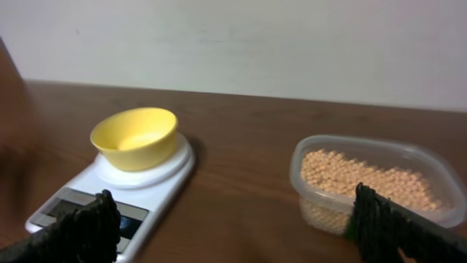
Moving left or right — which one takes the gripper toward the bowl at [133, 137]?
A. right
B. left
B
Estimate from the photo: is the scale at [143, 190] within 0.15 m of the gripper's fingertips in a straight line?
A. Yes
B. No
B
